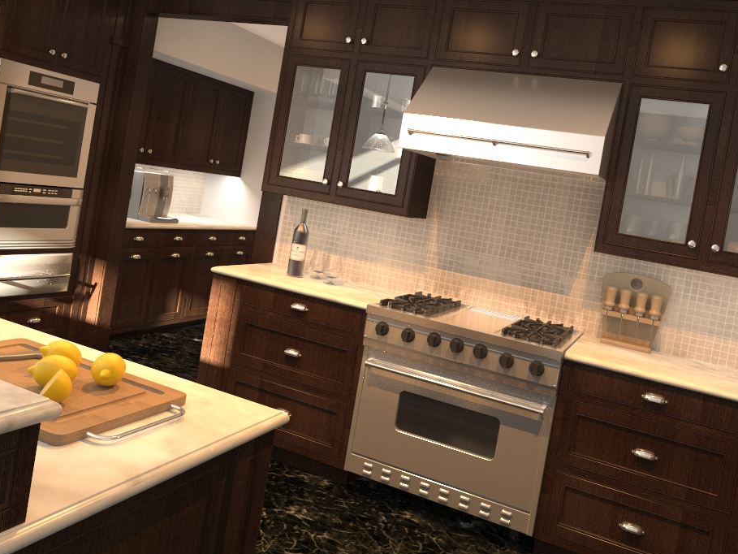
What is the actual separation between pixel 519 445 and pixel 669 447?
1.97 ft

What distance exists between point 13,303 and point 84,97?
136 centimetres

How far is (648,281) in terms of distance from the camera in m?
3.49

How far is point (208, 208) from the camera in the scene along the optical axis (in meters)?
6.95

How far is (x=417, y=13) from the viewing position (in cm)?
363

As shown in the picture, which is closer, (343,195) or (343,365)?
(343,365)

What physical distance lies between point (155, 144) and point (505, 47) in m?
3.21

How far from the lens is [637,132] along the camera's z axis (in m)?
3.25

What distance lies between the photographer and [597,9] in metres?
3.27

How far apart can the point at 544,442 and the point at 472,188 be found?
4.52ft

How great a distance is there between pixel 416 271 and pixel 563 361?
1117 millimetres

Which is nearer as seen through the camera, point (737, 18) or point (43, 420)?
point (43, 420)

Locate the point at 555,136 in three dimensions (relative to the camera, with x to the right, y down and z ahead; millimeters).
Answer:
(815, -610, 3095)

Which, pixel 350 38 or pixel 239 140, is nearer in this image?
pixel 350 38

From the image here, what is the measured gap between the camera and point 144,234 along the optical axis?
5.31 m

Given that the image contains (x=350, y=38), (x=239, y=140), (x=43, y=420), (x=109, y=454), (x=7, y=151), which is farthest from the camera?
(x=239, y=140)

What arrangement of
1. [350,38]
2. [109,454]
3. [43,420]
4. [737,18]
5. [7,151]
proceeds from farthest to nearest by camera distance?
[7,151]
[350,38]
[737,18]
[109,454]
[43,420]

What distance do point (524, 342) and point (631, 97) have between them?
4.02ft

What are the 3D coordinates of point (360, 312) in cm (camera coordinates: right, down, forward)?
(-4, 17, 350)

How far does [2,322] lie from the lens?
207 cm

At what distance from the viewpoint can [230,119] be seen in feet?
21.2

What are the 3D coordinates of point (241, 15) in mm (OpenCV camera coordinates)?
(-809, -1656, 4387)

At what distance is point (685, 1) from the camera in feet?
10.2
